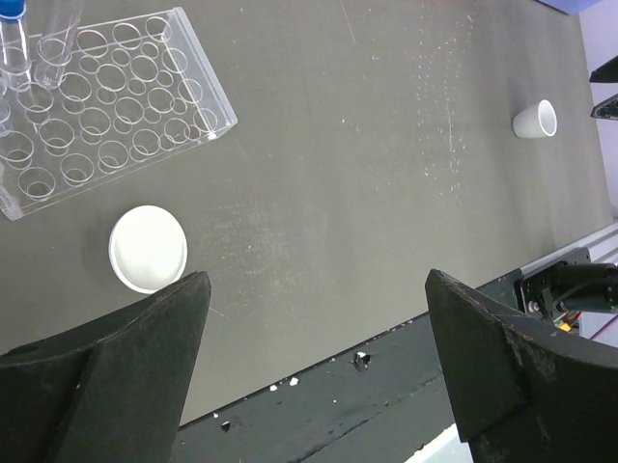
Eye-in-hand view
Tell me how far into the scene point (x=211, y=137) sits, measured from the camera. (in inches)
Approximately 10.4 inches.
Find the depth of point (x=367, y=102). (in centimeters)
Depth: 34.9 centimeters.
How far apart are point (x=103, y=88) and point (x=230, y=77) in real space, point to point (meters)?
Around 0.086 meters, point to point.
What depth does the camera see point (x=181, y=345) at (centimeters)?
About 11.9 centimeters.
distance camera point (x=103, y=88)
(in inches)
Point (x=103, y=88) sits about 9.0 inches away.
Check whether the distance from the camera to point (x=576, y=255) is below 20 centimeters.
No
